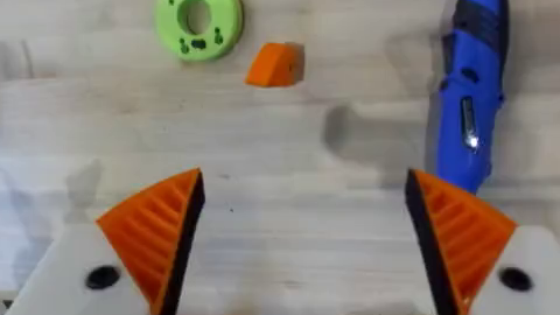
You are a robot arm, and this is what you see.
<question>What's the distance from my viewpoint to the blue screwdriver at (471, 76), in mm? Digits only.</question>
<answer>356</answer>
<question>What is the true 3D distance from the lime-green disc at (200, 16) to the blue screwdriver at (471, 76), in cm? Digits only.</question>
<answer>27.4</answer>
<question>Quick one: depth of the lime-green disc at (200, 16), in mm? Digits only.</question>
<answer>449</answer>
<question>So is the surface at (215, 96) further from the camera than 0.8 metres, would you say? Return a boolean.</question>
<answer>false</answer>
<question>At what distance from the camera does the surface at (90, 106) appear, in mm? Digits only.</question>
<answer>504</answer>
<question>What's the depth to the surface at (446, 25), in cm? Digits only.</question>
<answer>39.0</answer>
